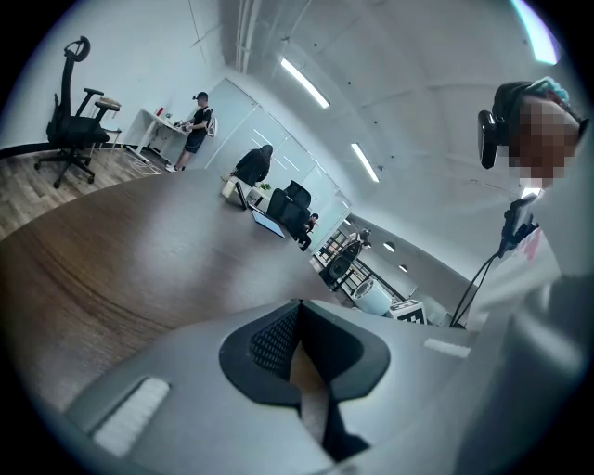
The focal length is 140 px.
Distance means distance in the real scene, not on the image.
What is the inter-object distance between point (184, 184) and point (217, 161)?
10.501 feet

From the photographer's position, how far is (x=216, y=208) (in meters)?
0.484

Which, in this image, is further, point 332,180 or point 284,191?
point 332,180

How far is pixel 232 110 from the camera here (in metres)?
2.465

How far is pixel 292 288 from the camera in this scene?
410 mm

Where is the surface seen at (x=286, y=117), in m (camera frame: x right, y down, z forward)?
(-0.319, -2.961, 2.965)

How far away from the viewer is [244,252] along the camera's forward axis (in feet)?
1.248

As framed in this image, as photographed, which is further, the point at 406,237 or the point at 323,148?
the point at 323,148

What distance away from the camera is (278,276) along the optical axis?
415 millimetres

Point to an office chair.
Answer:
[78,129]

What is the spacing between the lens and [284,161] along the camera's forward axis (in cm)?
344.6

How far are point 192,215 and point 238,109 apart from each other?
148.52 inches

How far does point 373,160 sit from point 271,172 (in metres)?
3.100

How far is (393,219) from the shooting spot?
3.631 metres

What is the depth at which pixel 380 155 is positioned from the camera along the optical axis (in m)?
3.395

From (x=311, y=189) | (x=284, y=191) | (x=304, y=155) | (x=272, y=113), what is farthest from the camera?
(x=311, y=189)

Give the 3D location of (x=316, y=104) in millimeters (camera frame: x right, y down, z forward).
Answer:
(486, -3462, 2950)

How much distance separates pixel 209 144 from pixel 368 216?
16.367 ft
